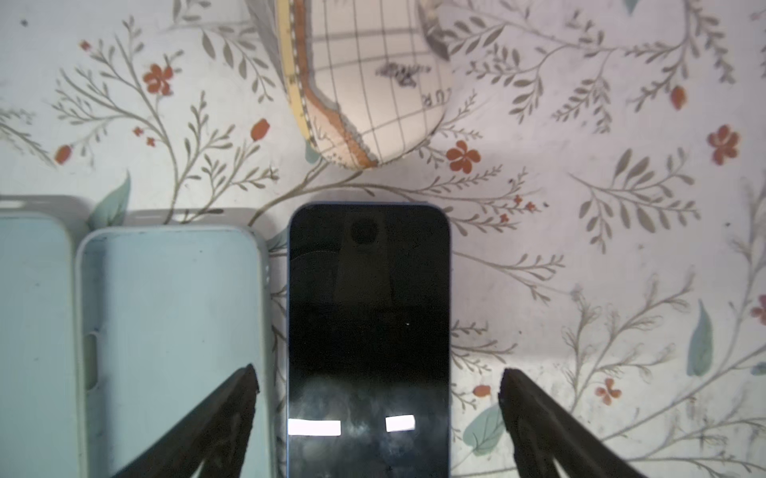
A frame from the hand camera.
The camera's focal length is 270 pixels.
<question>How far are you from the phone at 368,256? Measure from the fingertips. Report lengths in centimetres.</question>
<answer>4.9 centimetres</answer>
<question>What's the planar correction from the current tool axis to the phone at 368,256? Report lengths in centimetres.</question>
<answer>left by 0.6 centimetres and up by 2.5 centimetres</answer>
